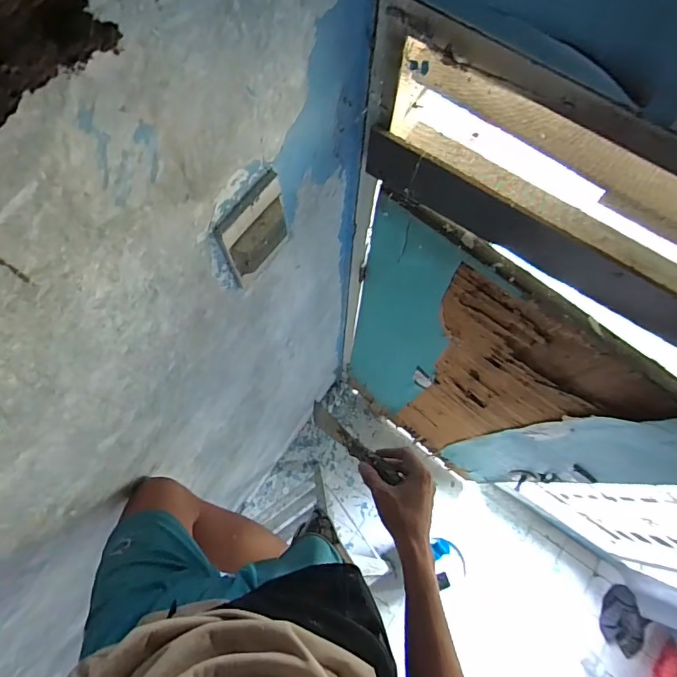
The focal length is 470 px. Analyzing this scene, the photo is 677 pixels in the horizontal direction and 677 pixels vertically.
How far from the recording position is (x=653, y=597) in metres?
2.25

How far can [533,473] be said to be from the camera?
5.752ft

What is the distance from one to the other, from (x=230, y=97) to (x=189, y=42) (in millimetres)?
97

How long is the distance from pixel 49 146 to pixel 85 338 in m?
0.25

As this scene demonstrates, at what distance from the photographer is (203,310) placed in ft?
2.59

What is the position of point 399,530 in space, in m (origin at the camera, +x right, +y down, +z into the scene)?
(0.077, 0.241, 0.591)

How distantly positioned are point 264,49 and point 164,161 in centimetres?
16.7

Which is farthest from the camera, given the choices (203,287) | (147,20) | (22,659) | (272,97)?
(22,659)

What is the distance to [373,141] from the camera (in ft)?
2.83

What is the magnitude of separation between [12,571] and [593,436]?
126.3cm

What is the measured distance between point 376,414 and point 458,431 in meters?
0.98

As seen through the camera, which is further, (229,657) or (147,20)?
(229,657)

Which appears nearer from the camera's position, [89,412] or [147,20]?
[147,20]

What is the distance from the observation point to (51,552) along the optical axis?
0.83 metres

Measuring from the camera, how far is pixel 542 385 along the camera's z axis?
46.26 inches

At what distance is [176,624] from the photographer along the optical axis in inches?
18.66

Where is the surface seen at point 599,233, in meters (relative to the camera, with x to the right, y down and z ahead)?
(0.439, -0.176, 0.794)

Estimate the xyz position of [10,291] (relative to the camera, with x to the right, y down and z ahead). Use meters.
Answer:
(-0.290, -0.042, 0.417)

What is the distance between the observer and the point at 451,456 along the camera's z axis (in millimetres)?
2531

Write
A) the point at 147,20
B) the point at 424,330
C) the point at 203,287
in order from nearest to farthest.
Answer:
the point at 147,20 → the point at 203,287 → the point at 424,330

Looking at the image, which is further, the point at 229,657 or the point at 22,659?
the point at 22,659

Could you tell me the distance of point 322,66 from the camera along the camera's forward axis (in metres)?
0.64

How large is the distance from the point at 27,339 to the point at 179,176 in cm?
23.3
